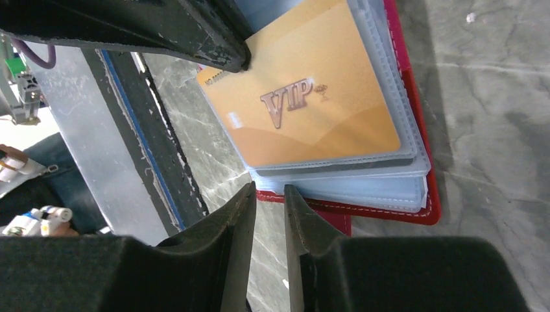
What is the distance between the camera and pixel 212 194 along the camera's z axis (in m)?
0.225

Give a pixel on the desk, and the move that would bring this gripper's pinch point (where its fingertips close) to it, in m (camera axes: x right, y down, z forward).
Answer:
(492, 97), offset (0.067, -0.035, -0.069)

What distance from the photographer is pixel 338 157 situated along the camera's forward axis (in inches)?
4.42

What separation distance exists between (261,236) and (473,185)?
0.455 ft

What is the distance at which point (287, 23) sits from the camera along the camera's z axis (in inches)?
3.64

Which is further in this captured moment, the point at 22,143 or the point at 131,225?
the point at 22,143

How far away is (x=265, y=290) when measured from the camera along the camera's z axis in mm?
227

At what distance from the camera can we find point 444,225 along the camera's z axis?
104mm

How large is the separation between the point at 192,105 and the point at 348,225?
0.130 meters

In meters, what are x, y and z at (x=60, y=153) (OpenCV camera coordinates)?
(-0.708, -0.003, 0.898)

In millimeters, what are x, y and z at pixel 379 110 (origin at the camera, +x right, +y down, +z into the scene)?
(32, -14, 92)

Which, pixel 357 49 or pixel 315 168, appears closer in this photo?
pixel 357 49

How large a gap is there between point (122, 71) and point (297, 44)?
216mm

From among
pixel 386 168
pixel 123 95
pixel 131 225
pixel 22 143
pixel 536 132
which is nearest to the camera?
pixel 536 132

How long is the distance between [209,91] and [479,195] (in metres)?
0.118

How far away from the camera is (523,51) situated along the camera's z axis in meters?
0.072

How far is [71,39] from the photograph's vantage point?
0.093 metres

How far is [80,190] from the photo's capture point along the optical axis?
863mm
